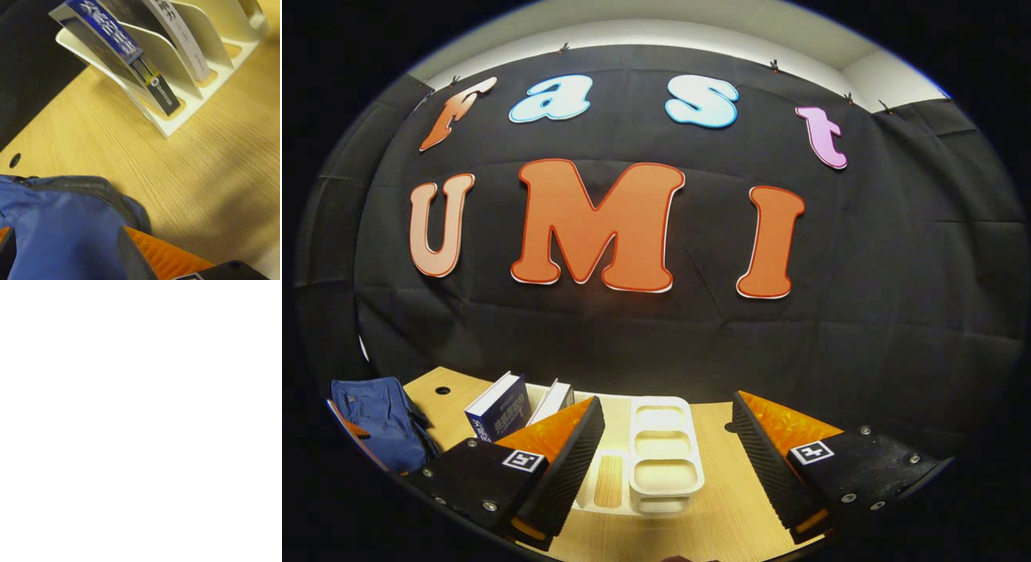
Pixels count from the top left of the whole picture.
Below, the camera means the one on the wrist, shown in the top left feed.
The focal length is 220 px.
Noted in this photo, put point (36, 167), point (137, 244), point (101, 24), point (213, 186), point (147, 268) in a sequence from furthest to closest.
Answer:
point (36, 167) > point (213, 186) > point (101, 24) > point (137, 244) > point (147, 268)

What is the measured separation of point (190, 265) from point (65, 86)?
0.68m

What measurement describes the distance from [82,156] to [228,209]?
1.000 feet

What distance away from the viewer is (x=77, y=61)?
620 millimetres

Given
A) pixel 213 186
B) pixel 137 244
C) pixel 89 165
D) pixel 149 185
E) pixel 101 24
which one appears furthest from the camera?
pixel 89 165

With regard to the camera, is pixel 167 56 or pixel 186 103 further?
pixel 186 103

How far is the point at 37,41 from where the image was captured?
49.8 cm

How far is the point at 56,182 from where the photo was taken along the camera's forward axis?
0.30 meters

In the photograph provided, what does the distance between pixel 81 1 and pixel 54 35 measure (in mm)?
397

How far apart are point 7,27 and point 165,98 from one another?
464 millimetres

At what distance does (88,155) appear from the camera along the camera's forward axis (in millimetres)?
417

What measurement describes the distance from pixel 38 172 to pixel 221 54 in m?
0.49

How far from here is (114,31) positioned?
0.24 meters

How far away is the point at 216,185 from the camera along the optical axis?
0.871 ft

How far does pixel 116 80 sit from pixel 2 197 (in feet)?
0.99

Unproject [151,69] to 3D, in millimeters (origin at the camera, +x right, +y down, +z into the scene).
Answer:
(23, -113, 296)

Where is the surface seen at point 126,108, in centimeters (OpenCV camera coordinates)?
(-2.7, -7.4, 44.8)

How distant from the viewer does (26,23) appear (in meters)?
0.44

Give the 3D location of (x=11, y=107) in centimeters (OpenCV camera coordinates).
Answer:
(-40.4, -12.2, 59.1)

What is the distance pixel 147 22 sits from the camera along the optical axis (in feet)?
1.01

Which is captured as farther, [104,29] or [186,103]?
[186,103]

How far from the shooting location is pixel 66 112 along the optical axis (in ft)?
1.85

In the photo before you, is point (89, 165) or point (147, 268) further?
point (89, 165)
